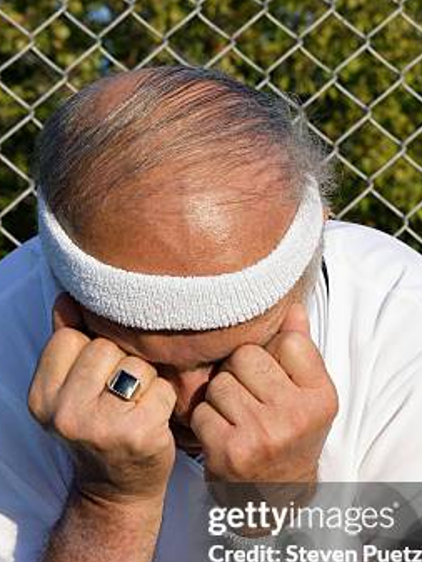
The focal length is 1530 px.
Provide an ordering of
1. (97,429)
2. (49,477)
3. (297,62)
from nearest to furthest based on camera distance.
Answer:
(97,429), (49,477), (297,62)

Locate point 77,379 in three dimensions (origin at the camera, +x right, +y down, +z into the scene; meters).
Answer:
(-0.15, 0.11, 1.78)

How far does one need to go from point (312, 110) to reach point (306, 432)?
2290mm

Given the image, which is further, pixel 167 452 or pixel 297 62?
pixel 297 62

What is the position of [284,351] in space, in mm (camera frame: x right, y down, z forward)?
(85, 81, 1778)

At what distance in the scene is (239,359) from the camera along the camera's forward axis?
177 centimetres

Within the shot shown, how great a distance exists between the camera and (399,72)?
315cm

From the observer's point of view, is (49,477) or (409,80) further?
(409,80)

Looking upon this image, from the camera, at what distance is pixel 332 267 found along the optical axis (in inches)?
83.5

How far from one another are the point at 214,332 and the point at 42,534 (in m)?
0.44

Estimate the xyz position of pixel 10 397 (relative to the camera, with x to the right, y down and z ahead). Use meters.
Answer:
(-0.27, 0.16, 2.06)

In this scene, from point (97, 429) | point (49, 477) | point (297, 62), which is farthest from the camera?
point (297, 62)

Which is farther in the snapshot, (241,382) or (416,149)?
(416,149)

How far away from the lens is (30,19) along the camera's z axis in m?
4.53

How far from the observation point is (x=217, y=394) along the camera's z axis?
175 centimetres

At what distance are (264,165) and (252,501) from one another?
0.39m

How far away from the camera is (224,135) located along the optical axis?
5.89 feet

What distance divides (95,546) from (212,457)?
21 centimetres

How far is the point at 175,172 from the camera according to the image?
1745mm

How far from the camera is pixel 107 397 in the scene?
177 cm

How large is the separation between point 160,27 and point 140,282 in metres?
2.94

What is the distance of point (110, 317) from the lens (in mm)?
1770

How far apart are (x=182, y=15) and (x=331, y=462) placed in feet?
9.59
